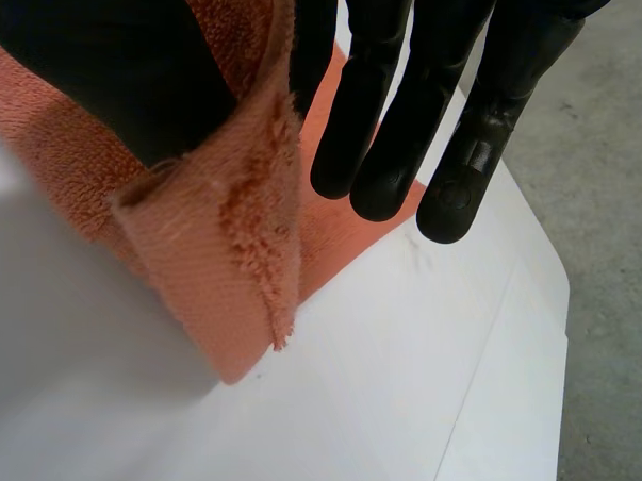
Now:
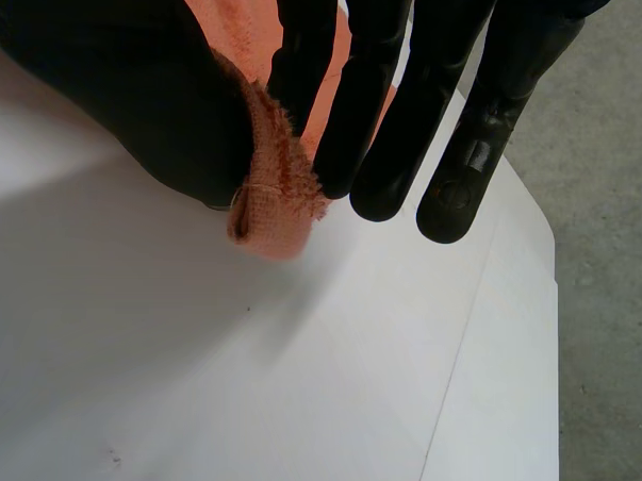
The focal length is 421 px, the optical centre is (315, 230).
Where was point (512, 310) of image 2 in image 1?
[518, 368]
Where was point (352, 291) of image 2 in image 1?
[360, 353]
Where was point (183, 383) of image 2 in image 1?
[192, 453]
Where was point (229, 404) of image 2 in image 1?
[232, 474]
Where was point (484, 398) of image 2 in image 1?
[481, 463]
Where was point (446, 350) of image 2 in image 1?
[447, 413]
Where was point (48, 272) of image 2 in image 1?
[78, 345]
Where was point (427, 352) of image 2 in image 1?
[427, 416]
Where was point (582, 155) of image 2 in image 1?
[605, 207]
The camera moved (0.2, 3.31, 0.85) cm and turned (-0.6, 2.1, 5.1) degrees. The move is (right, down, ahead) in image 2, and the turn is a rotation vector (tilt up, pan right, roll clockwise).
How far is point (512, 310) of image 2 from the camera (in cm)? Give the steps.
Match in image 1: (518, 368)
Lens distortion: small
Without the rotation = (518, 368) rotated by (0.6, -2.1, -5.1) degrees = (510, 343)
Shift in y = 343 - 310 = 33 px
Pixels from centre = 343 - 230 = 113 px
Depth = (focal length * move down - pixels from centre * move ahead) / shift = (421 * 3.31 - 113 * 0.85) / 33 = (1393.51 - 96.05) / 33 = 1297.46 / 33 = 39.3 cm
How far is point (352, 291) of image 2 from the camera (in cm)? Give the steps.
Match in image 1: (360, 353)
Lens distortion: small
Without the rotation = (360, 353) rotated by (0.6, -2.1, -5.1) degrees = (355, 344)
Shift in y = 344 - 291 = 53 px
Pixels from centre = 344 - 230 = 114 px
Depth = (focal length * move down - pixels from centre * move ahead) / shift = (421 * 3.31 - 114 * 0.85) / 53 = (1393.51 - 96.9) / 53 = 1296.61 / 53 = 24.5 cm
